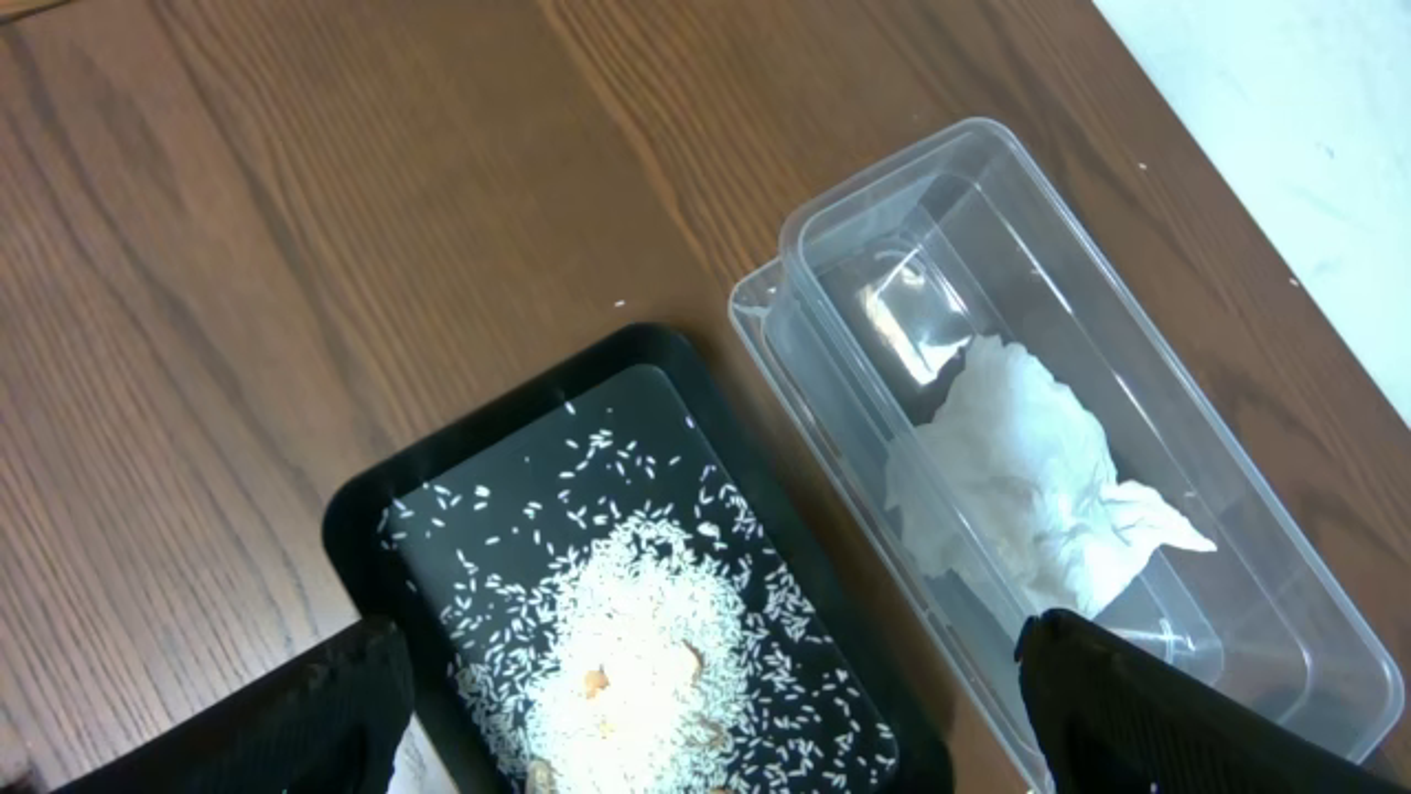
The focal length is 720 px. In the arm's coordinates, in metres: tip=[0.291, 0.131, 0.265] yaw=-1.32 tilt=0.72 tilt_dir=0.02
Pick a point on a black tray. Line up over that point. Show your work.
Black tray: pixel (633, 387)
Where the gripper would land: (601, 593)
Offset right in the picture ≈ 0.012 m
Offset up in the picture ≈ 0.105 m
Picture right, in the arm's axes = (cos(yaw), sin(yaw)) = (cos(-1.32), sin(-1.32)) = (0.248, -0.969)
Picture up, in the arm's axes = (-sin(yaw), cos(yaw)) = (0.969, 0.248)
Move = offset right × picture right + offset up × picture up = 0.012 × (0.248, -0.969) + 0.105 × (0.969, 0.248) = (0.105, 0.014) m
Target = tip + move = (0.291, 0.131) + (0.105, 0.014) = (0.396, 0.145) m
Distance to move = √(0.105² + 0.014²) = 0.106 m
Lined up before moving (within 0.02 m)? 0.106 ≥ 0.02, so no
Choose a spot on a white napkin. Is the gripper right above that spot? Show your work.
White napkin: pixel (1070, 526)
Where the gripper would land: (601, 593)
Offset right in the picture ≈ 0.235 m
Offset up in the picture ≈ 0.035 m
Picture right, in the arm's axes = (cos(yaw), sin(yaw)) = (cos(-1.32), sin(-1.32)) = (0.248, -0.969)
Picture up, in the arm's axes = (-sin(yaw), cos(yaw)) = (0.969, 0.248)
Move = offset right × picture right + offset up × picture up = 0.235 × (0.248, -0.969) + 0.035 × (0.969, 0.248) = (0.092, -0.219) m
Target = tip + move = (0.291, 0.131) + (0.092, -0.219) = (0.383, -0.088) m
Distance to move = √(0.092² + (-0.219)²) = 0.238 m
Lined up (within 0.02 m)? 0.238 ≥ 0.02, so no
